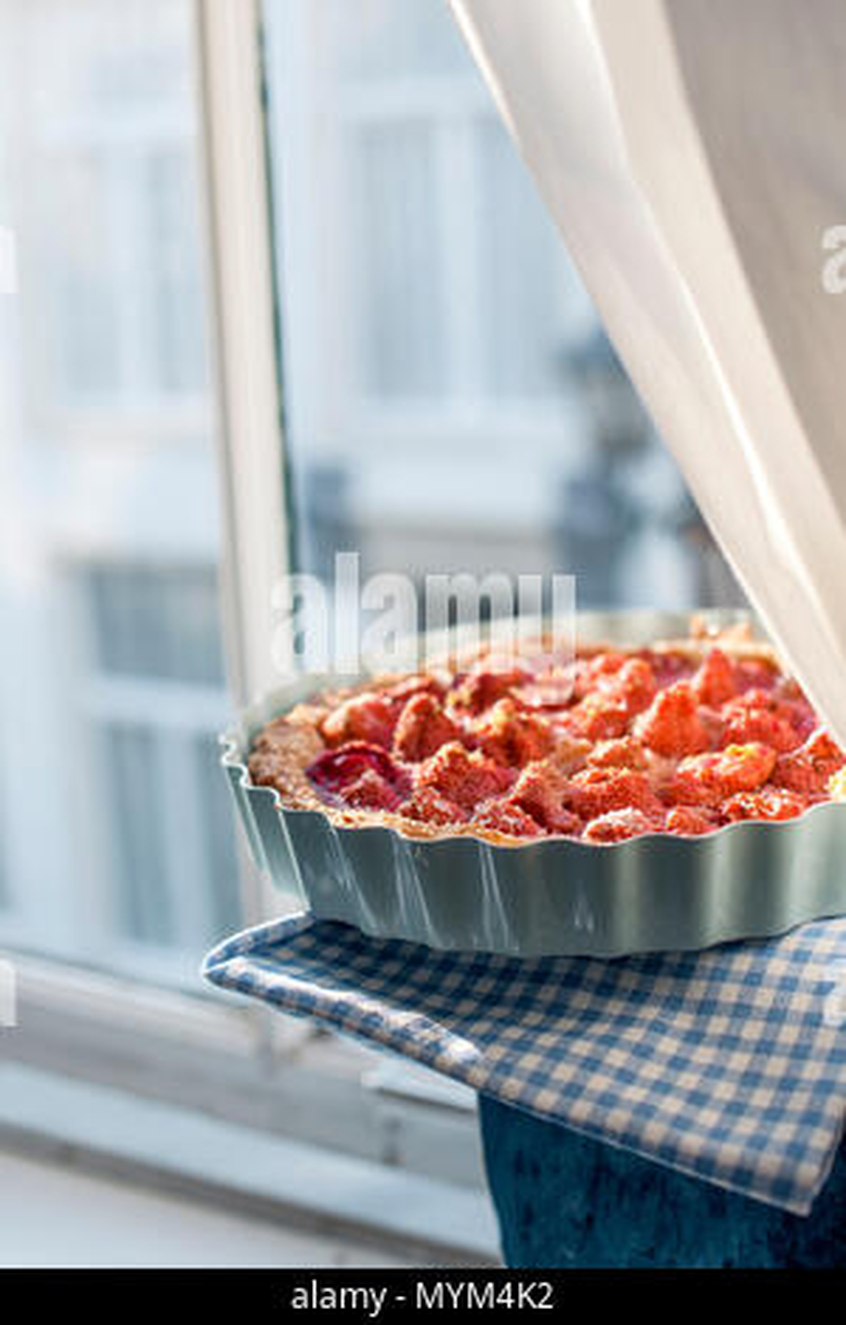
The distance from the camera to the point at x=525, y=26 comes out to 31 in.
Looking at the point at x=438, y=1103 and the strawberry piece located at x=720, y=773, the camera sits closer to the strawberry piece located at x=720, y=773.
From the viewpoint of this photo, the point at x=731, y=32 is 29 in away.
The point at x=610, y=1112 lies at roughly 29 in from the camera.
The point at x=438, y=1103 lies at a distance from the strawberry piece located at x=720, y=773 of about 16 in.
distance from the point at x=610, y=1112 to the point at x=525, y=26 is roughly 15 in
